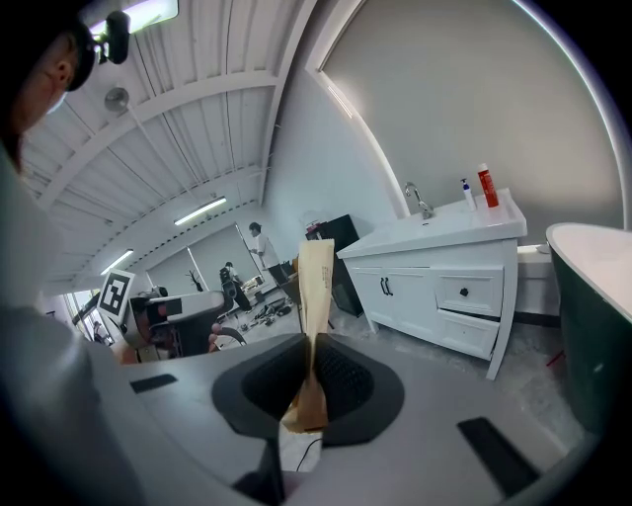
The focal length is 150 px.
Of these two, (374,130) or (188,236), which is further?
(188,236)

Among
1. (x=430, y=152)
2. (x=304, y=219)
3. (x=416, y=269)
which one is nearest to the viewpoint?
(x=416, y=269)

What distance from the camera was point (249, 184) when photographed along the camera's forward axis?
3239 mm

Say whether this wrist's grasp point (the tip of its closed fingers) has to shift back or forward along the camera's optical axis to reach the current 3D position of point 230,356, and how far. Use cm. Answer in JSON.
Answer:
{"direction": "back", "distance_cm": 4.3}

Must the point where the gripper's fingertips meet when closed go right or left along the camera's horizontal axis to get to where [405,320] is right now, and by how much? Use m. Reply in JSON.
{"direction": "right", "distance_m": 0.580}

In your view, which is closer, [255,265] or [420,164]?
[420,164]

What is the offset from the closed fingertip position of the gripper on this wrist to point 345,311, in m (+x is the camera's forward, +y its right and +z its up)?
(1.595, 0.369, -0.602)

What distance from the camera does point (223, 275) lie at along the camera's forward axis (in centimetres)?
332.3

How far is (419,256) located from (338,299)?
4.184ft

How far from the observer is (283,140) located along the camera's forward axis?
1932 millimetres

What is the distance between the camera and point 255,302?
3686 millimetres

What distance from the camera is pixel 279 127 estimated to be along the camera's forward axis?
184.8cm

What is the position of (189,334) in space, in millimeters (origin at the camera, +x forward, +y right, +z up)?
(158, -176, -109)

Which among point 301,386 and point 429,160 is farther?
point 429,160

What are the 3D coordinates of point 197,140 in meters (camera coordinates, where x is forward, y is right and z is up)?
(1.496, -1.680, 1.671)

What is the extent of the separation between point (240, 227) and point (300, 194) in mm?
2675

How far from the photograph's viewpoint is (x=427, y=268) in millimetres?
581

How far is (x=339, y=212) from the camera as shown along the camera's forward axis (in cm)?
169.6

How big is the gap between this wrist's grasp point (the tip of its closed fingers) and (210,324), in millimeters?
165

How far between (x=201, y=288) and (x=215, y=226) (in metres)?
1.844

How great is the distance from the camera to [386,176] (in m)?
1.080

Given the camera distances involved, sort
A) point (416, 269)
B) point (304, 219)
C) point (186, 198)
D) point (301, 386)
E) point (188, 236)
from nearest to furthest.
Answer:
point (301, 386) → point (416, 269) → point (304, 219) → point (186, 198) → point (188, 236)

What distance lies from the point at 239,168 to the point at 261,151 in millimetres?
573

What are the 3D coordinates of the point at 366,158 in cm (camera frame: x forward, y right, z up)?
(107.2, 43.2, 81.3)

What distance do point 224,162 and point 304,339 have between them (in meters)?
3.213

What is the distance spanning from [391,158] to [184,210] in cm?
384.6

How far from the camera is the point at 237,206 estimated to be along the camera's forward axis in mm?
3958
